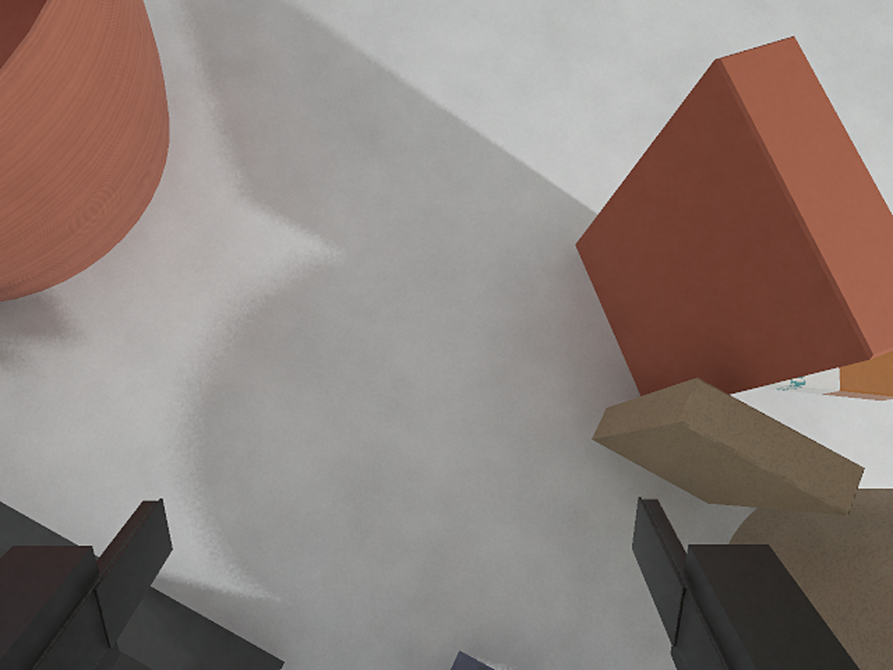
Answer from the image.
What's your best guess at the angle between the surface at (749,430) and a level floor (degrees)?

0

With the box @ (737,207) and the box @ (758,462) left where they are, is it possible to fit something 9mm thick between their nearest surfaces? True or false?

false

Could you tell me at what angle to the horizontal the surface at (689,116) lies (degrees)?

90

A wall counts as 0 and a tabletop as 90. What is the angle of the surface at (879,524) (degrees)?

1

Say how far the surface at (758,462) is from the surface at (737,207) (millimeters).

70

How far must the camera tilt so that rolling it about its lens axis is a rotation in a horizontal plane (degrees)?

14

